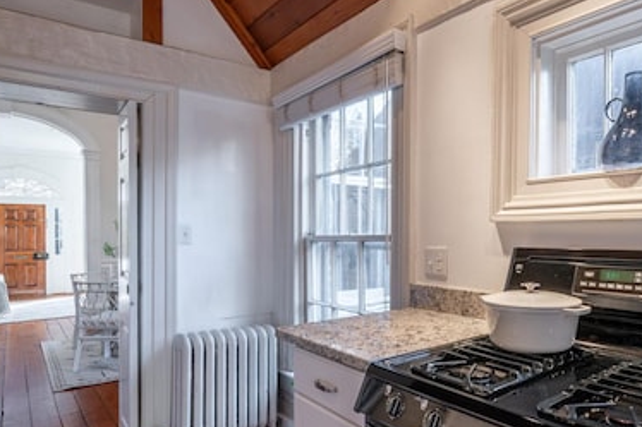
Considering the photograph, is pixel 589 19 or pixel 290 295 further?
pixel 290 295

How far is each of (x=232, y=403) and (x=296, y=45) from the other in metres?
2.02

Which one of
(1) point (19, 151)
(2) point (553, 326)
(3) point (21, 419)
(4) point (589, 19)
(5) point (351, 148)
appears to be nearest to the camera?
(2) point (553, 326)

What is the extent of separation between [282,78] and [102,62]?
912 millimetres

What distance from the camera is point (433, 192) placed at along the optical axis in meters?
1.76

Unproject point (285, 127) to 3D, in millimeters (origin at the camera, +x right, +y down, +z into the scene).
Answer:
(-181, -491, 2764)

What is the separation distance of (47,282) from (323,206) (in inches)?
351

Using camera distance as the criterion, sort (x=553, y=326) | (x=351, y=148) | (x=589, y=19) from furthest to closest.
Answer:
(x=351, y=148), (x=589, y=19), (x=553, y=326)

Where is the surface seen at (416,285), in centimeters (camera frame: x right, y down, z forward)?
(39, 29, 180)

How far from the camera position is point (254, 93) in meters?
2.93

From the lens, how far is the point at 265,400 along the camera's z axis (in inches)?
106

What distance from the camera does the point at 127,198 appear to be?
9.00 ft

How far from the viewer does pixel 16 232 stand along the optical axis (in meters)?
9.82

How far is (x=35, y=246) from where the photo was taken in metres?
9.88

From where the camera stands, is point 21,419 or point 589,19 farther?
point 21,419

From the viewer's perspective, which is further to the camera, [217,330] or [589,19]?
[217,330]

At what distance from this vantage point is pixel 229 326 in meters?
2.79

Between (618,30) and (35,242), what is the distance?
35.2 ft

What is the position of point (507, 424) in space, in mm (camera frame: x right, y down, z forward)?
(319, 361, 731)

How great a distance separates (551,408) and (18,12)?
273 cm

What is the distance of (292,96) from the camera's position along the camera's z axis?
2.66 meters

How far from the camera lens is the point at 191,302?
8.87ft

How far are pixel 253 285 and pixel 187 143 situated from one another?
909 millimetres
